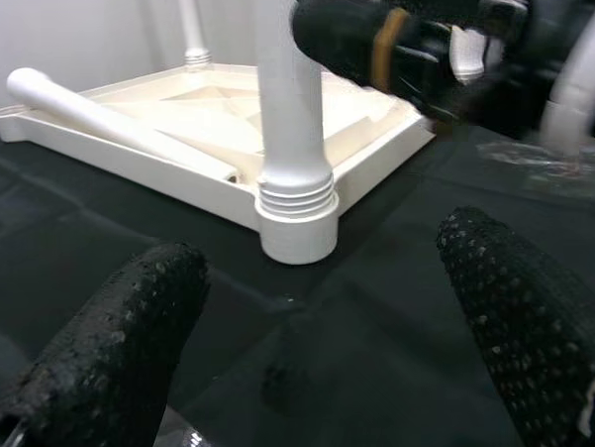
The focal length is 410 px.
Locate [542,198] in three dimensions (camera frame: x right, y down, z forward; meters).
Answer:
(0.212, -0.022, 0.345)

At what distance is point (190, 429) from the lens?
18.0 cm

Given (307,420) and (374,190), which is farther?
(374,190)

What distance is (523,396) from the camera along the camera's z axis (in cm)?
6.8

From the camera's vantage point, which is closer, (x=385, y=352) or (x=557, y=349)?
(x=557, y=349)

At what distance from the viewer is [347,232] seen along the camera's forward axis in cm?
31.3

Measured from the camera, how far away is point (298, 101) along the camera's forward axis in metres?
0.227

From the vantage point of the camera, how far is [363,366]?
205mm

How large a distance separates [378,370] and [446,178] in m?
0.239

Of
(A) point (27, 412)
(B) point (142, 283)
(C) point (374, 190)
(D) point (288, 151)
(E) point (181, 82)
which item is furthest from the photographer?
(E) point (181, 82)

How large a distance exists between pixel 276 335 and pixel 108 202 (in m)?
0.243

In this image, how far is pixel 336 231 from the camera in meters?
0.289

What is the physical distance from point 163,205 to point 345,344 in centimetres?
22.5

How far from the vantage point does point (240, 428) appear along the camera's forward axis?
0.179 m

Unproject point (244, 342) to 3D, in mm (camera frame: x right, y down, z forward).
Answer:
(-30, 66, 224)

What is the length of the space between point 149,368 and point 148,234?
0.278 m

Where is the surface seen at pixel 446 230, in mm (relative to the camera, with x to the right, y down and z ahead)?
(38, 2, 103)

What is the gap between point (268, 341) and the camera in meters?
0.224

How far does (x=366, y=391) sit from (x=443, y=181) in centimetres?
24.7

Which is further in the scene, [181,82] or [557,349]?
[181,82]

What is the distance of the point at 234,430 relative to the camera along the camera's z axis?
0.586 feet

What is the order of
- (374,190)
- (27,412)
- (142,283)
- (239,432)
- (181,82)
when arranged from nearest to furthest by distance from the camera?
1. (27,412)
2. (142,283)
3. (239,432)
4. (374,190)
5. (181,82)

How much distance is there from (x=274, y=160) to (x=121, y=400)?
0.205m
